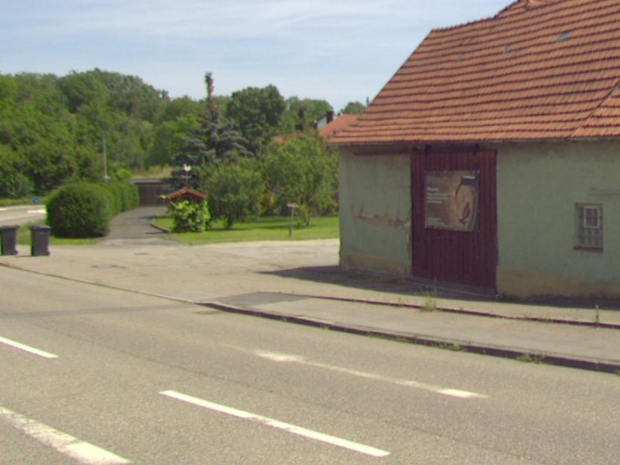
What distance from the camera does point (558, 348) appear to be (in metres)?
9.89

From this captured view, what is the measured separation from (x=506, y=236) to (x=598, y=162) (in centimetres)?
358

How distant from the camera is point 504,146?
64.0 feet

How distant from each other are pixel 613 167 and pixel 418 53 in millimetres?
13431

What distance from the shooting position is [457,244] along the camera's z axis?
22090 millimetres

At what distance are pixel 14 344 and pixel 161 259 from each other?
87.9 feet

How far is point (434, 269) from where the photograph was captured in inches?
908

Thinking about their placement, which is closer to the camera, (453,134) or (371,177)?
(453,134)

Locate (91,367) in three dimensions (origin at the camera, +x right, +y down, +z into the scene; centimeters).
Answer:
(-242, 149, 1051)

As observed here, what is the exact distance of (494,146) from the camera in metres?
19.7

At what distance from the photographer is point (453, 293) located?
22.2 metres

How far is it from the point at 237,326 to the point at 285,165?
123ft

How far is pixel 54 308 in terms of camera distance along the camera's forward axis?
17.8 metres

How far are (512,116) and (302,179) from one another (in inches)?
1232

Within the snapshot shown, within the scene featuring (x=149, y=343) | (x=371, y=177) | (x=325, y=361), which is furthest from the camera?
(x=371, y=177)

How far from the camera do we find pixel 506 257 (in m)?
20.2

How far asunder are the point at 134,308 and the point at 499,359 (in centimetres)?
958

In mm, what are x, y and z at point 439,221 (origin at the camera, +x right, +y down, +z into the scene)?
(3382, -280, 22640)

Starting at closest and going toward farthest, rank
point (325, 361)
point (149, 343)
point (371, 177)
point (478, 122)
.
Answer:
point (325, 361), point (149, 343), point (478, 122), point (371, 177)

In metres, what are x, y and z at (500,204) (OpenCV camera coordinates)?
(4.51, -0.64, 20.28)

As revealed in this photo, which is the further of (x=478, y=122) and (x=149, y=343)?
(x=478, y=122)

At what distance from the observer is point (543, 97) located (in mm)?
20349

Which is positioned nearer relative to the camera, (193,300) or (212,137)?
(193,300)
